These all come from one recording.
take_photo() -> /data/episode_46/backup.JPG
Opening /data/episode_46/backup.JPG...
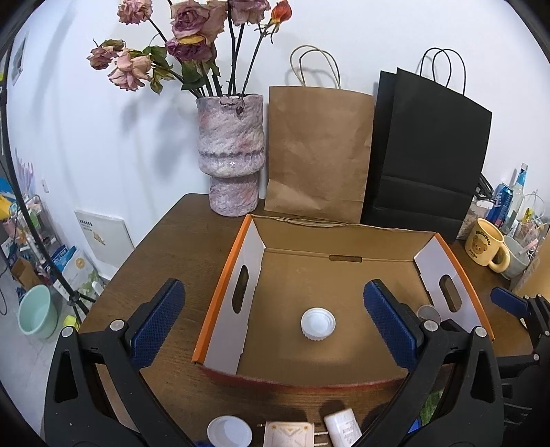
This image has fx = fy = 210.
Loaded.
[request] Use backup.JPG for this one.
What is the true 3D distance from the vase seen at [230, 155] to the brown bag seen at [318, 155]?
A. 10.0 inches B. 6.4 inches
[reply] B
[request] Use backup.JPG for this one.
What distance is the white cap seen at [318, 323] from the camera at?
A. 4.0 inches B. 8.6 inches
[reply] B
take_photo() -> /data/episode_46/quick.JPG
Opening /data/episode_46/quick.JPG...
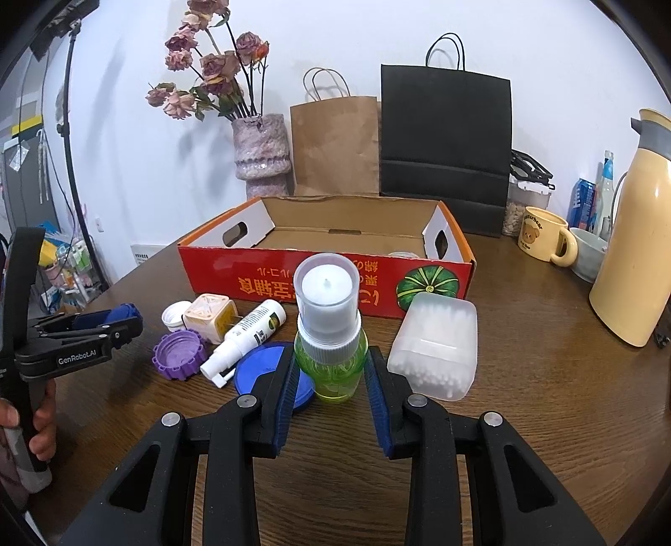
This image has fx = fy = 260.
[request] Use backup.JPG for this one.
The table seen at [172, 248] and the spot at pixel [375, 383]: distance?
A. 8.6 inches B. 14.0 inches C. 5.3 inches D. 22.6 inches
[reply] B
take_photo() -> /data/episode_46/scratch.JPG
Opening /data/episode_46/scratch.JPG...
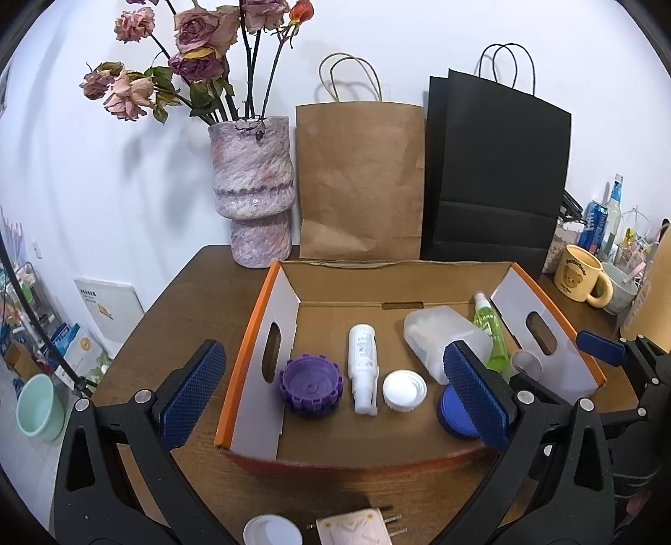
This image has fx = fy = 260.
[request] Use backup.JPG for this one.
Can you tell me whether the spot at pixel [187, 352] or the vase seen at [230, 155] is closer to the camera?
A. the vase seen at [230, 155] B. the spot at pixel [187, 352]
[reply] B
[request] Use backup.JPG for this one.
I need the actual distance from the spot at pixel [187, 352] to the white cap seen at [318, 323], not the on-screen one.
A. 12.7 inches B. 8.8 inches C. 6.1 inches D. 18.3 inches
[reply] C
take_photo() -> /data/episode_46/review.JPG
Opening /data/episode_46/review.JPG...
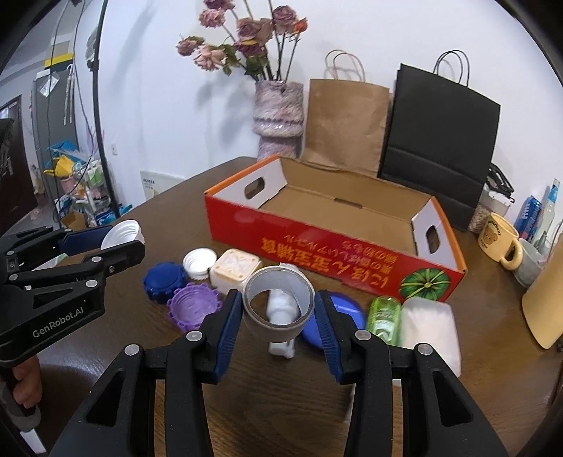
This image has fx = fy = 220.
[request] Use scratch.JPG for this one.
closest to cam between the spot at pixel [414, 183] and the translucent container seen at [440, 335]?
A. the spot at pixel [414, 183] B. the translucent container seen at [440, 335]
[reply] B
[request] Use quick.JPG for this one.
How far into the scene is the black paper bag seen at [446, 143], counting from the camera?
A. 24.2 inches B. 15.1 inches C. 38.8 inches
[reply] B
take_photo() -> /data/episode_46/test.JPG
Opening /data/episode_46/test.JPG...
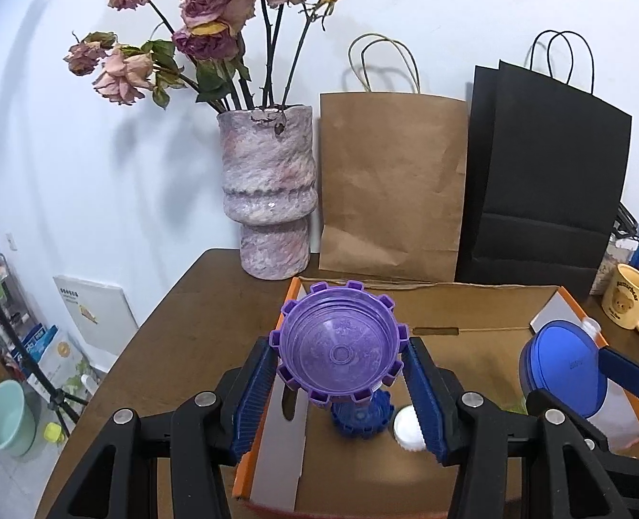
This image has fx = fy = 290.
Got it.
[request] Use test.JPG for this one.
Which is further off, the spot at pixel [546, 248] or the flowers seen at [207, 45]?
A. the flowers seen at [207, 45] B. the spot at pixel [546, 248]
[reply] B
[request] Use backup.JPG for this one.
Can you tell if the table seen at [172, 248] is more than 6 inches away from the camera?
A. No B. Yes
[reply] B
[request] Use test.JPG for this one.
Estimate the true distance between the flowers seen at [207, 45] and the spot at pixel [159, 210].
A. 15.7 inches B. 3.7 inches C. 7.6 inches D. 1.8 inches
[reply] A
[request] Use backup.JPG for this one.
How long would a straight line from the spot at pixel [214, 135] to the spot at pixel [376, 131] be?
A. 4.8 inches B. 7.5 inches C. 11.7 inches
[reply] C
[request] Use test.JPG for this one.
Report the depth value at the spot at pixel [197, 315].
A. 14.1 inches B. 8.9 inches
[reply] A
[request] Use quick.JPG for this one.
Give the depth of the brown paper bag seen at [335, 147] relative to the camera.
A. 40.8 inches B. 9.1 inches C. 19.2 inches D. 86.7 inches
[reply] C
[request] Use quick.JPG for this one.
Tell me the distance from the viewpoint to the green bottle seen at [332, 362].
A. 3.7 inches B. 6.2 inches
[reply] A
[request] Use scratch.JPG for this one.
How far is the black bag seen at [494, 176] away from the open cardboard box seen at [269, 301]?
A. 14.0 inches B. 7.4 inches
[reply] A
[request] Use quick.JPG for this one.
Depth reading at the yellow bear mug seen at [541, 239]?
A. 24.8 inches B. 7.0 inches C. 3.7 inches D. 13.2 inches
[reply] D
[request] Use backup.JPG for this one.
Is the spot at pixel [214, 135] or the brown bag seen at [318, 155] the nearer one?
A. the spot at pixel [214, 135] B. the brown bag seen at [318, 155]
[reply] A
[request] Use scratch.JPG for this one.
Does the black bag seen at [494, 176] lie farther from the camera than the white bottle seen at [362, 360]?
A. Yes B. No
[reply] A
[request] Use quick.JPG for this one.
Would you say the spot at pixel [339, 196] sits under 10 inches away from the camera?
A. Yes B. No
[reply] B
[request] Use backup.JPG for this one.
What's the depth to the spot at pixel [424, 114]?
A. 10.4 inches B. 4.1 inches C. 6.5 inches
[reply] A
